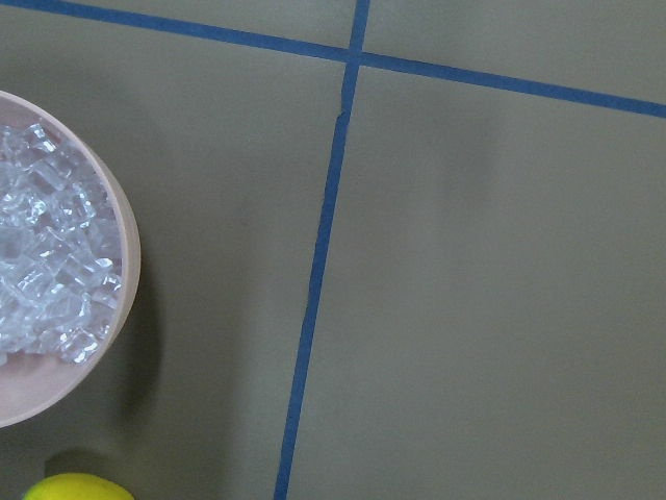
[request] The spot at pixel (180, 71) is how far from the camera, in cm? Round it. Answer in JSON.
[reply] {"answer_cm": 37}
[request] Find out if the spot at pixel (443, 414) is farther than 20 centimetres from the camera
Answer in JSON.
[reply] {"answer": true}
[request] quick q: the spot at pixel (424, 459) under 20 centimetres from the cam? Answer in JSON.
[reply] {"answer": false}
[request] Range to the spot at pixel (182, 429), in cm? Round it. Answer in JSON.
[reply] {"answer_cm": 38}
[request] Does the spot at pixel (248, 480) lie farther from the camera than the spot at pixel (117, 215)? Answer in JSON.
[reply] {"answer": true}
